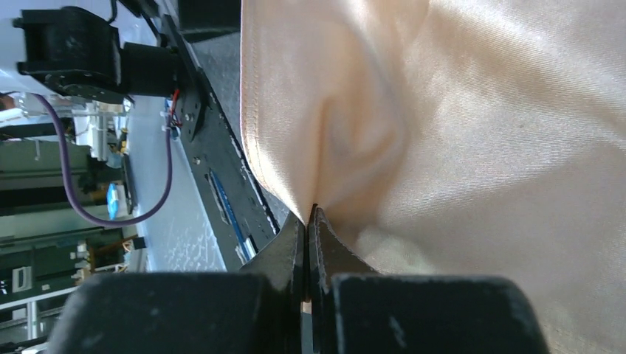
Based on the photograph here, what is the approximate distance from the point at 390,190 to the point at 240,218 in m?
0.20

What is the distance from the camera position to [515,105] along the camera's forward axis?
4.65 inches

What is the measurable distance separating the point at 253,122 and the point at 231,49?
0.22m

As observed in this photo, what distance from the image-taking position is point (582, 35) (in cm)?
10.3

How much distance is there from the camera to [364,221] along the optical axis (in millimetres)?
158

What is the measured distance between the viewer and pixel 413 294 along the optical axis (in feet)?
0.11

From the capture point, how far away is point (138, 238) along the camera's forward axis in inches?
29.68

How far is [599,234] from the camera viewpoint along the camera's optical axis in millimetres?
104

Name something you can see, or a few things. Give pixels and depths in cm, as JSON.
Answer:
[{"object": "napkin", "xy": [458, 140], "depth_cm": 13.4}]

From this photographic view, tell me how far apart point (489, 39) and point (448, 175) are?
0.06 metres

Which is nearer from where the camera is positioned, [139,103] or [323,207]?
[323,207]

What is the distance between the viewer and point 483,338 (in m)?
0.03

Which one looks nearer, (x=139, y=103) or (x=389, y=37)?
(x=389, y=37)

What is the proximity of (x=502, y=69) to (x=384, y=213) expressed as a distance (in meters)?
0.08

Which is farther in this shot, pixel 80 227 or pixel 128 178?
pixel 80 227

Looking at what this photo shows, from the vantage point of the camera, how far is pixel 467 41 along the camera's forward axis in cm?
13.0

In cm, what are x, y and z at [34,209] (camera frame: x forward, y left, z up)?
(442.8, 387.9, -43.3)

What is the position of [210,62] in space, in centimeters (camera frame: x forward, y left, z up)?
(35.3, 11.3, 12.9)
